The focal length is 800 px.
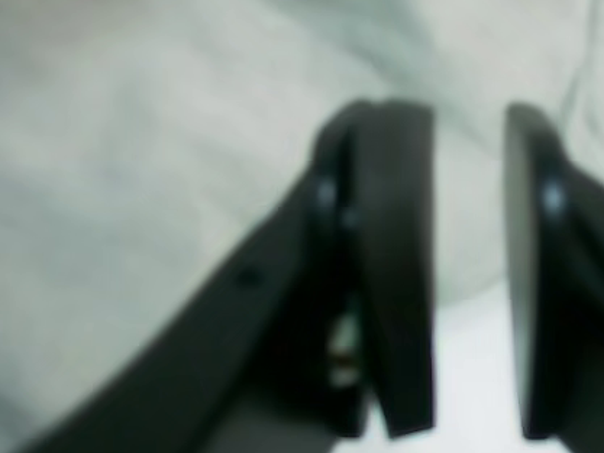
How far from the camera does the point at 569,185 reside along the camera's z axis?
9.2 cm

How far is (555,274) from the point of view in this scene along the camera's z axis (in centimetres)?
9.0

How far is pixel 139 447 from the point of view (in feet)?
0.214

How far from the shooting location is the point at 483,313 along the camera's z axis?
18.6 centimetres

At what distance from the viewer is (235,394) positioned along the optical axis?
0.234 ft

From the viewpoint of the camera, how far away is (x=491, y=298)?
7.25 inches

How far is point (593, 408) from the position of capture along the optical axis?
3.47 inches

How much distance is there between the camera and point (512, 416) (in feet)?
0.645

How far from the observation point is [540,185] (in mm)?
92
